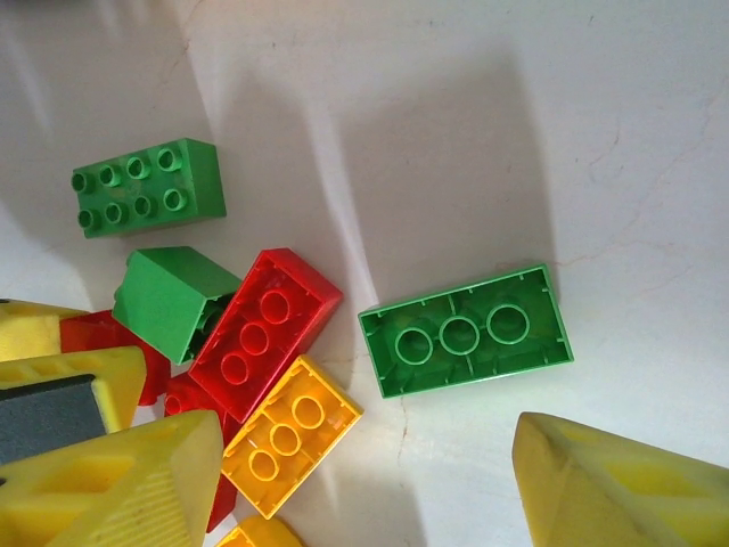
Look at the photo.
Report fingertip-to-green lego at (x=173, y=295) range. (Unit: cm) Roughly is fine. Return JSON.
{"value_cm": 11}

Is the green brick at (x=494, y=327) right of the gripper or left of it? Return JSON.
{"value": "right"}

Along the line the hand is pointing, how far ahead of the fingertips does the green brick at (x=494, y=327) lie? (Unit: cm) Roughly is fine. Return JSON.
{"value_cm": 5}

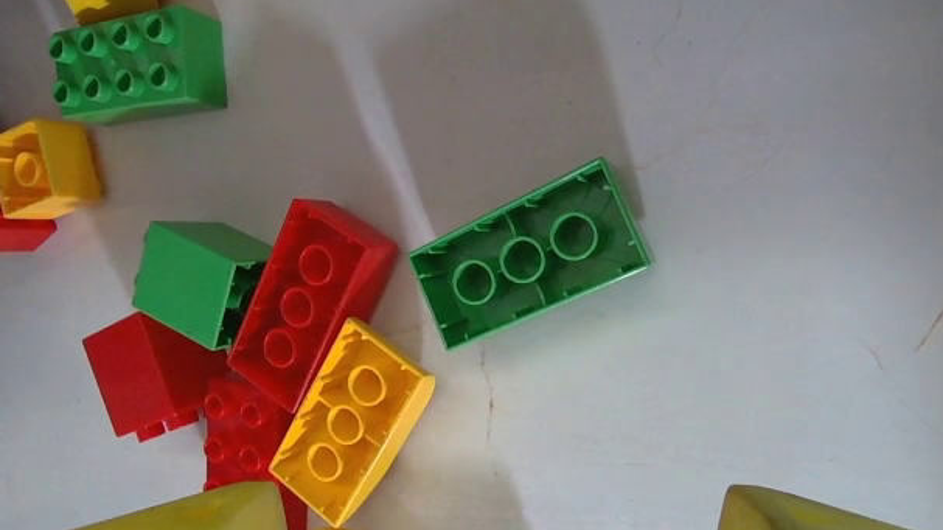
Report fingertip-to-green lego at (x=202, y=268) range. (Unit: cm) Roughly is fine. Return JSON.
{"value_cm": 15}

Is the green brick at (x=564, y=241) right of the gripper or left of it? Return JSON.
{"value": "right"}

Along the line the hand is pointing, how far ahead of the fingertips does the green brick at (x=564, y=241) lie? (Unit: cm) Roughly is fine. Return JSON.
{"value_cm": 9}

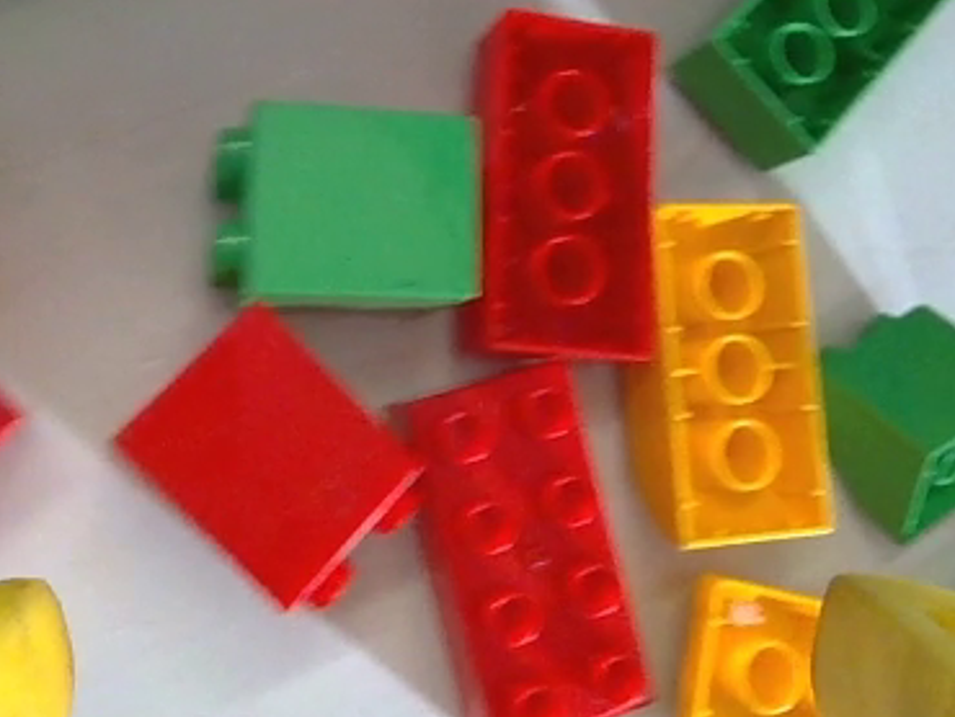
Report fingertip-to-small green brick at (x=357, y=202) range. (Unit: cm) Roughly is fine. Return JSON.
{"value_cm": 9}

